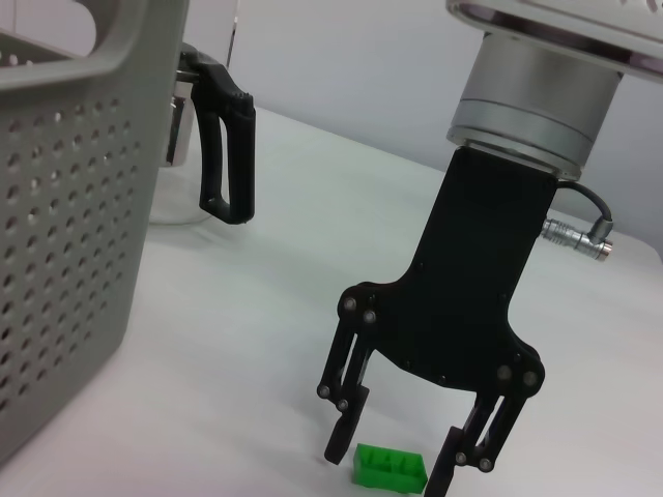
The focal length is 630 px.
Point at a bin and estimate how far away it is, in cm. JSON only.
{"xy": [62, 208], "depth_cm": 21.7}
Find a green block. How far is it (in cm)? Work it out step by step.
Pixel: (387, 468)
Endpoints: (353, 463), (426, 476)
Span in pixels = sqrt((426 - 353)^2 + (476 - 463)^2) = 74 px
True span: about 3.3 cm
Distance = focal length * true span / span in pixels = 630 * 3.3 / 74 = 28.1 cm
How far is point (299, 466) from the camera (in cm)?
29.0
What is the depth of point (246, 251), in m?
0.47
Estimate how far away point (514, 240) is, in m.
0.24
